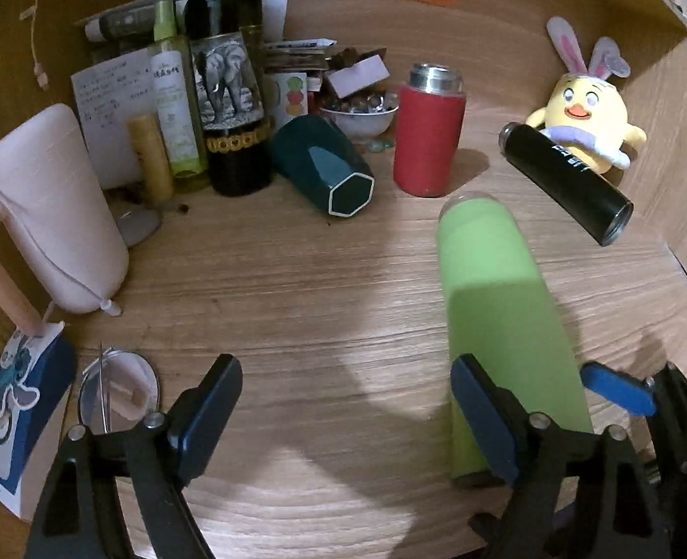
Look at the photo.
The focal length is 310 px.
Prompt: Which is farther away in this picture, the surface at (150, 132) or the small bowl near (355, 118)?
Response: The small bowl near (355, 118)

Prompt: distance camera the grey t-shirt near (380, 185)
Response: Not found

Prompt: Find a green cup. Give the pixel, then the depth in mm.
Response: (499, 313), 135 mm

